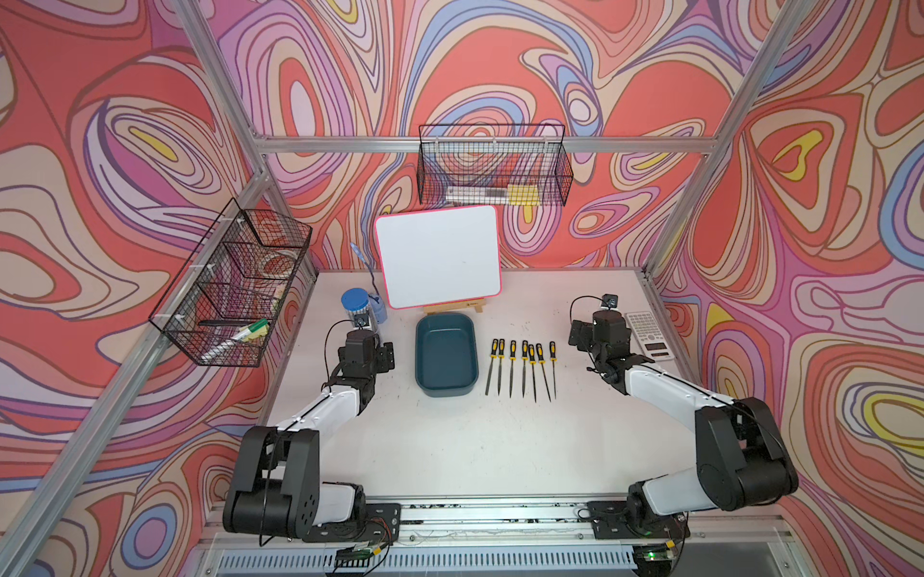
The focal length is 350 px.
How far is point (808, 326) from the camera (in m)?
0.680
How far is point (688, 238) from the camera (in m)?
1.055
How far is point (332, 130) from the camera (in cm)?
89.8
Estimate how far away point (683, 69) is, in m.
0.800
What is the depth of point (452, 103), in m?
0.862
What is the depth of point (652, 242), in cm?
118.8
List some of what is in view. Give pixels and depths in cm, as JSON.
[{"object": "white board pink frame", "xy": [444, 256], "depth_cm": 104.5}, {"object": "yellow item in basket", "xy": [526, 192], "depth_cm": 92.4}]
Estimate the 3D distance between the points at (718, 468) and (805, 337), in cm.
45.3
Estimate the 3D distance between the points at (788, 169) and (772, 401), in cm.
49.1
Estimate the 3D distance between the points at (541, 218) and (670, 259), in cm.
45.2
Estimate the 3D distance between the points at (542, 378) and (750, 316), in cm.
50.6
